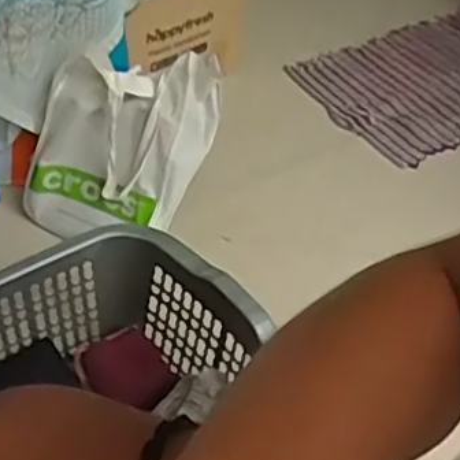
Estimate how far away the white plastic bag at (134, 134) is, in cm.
116.5
